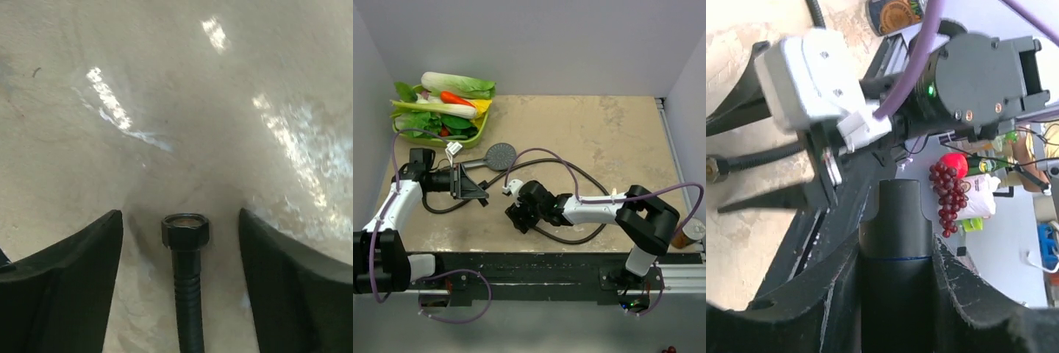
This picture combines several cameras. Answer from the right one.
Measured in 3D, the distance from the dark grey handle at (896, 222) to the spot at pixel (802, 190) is 133 mm.
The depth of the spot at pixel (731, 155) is 329 mm.
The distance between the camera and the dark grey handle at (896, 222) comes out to 111 mm.
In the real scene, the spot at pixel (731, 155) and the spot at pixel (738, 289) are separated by 120 mm, point to point.
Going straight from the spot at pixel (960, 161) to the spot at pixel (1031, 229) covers 2171 mm.
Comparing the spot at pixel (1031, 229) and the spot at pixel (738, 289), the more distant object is the spot at pixel (1031, 229).
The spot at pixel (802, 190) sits 231 mm from the camera.
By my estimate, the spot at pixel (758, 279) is 329 mm from the camera.
